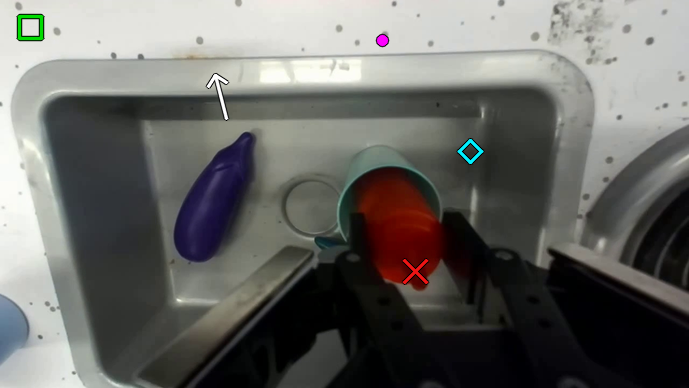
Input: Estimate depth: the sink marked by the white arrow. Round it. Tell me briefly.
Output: It's about 17 cm away.
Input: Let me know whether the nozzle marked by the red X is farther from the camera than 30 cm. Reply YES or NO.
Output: NO
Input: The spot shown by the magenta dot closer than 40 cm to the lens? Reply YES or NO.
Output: YES
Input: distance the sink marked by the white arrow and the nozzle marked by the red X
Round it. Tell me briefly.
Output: approx 12 cm
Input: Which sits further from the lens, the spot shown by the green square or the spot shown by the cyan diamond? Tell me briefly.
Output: The spot shown by the cyan diamond is farther.
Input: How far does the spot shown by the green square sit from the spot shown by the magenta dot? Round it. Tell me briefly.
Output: Looks like 15 cm.
